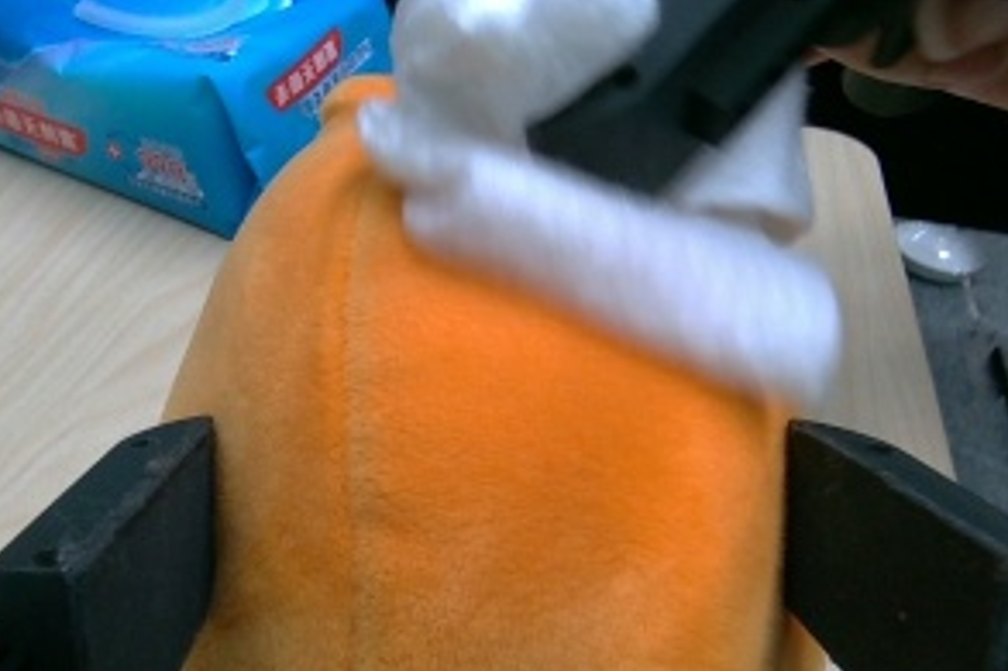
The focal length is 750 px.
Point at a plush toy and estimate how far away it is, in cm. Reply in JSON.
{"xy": [507, 363], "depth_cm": 8.9}
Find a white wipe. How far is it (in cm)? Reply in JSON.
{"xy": [676, 266], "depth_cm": 8.9}
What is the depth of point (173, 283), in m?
0.267
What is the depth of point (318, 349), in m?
0.091
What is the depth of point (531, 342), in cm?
8.9
